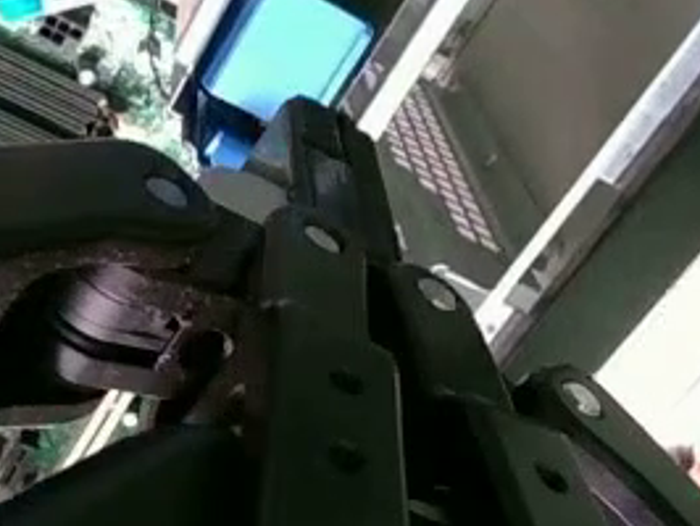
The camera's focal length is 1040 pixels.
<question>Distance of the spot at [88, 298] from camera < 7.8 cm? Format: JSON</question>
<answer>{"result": false}</answer>
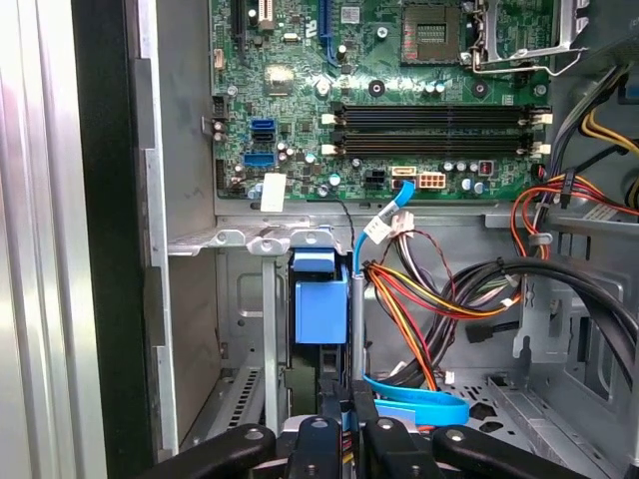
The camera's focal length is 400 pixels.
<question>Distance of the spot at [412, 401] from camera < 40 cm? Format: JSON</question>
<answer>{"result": true}</answer>
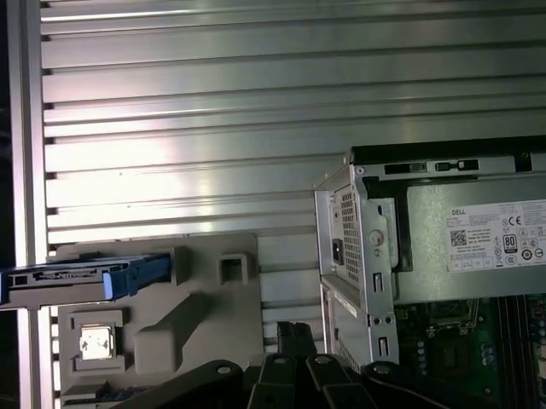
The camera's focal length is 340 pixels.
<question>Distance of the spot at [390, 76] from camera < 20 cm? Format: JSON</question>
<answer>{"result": false}</answer>
